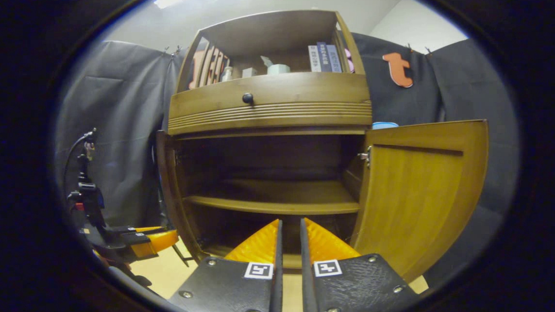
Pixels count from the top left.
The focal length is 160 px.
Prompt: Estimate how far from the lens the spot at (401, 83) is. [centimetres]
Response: around 15.2 centimetres

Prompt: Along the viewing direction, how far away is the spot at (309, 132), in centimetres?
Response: around 8.5 centimetres

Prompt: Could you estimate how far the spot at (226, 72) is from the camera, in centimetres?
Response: around 15.1 centimetres

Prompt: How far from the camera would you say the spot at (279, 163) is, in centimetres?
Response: around 18.6 centimetres

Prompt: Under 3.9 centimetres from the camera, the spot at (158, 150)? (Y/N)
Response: N

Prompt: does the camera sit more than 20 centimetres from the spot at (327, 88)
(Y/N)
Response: N

